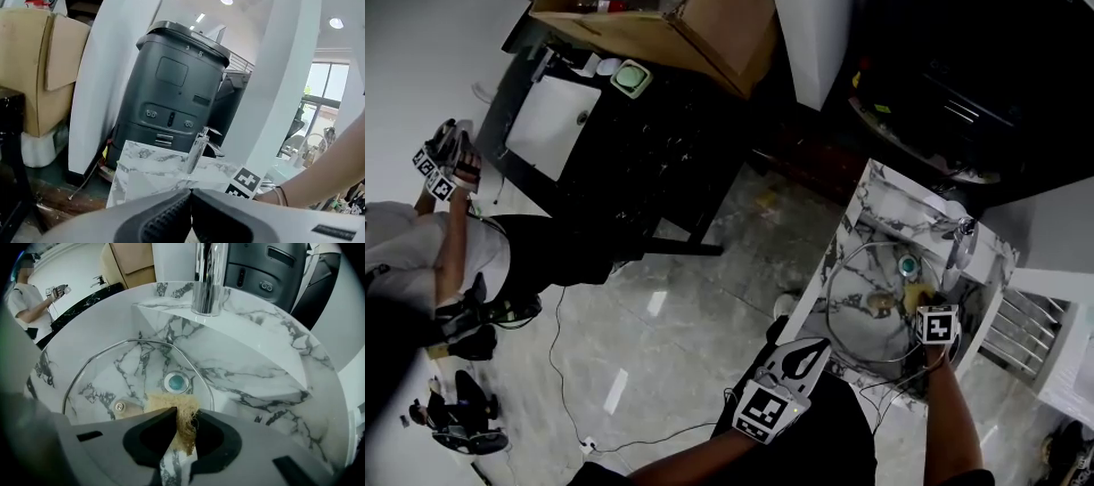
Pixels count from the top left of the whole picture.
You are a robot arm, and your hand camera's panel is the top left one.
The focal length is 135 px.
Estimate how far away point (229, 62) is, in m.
0.773
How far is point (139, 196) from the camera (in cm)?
37.9
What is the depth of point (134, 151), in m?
0.415
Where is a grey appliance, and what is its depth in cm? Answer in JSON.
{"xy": [177, 93], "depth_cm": 72.8}
